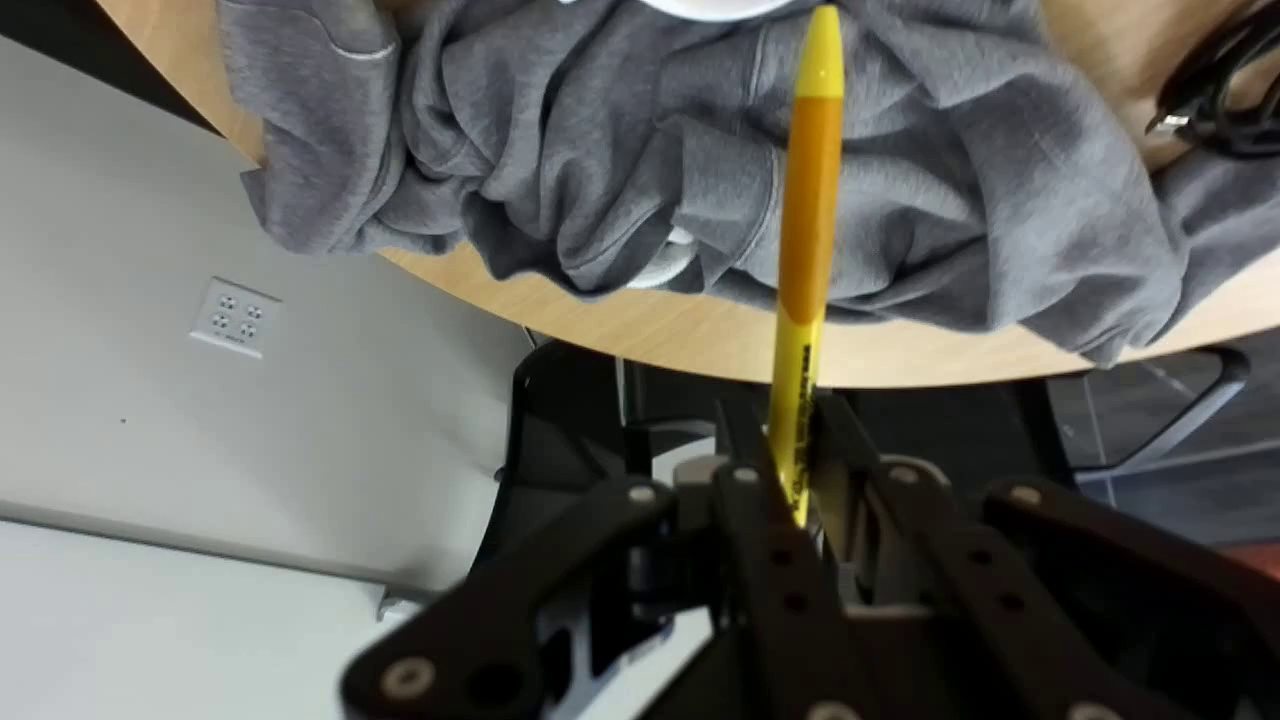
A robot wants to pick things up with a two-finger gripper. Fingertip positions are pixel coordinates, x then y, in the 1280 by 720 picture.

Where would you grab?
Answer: [[314, 190], [371, 221]]

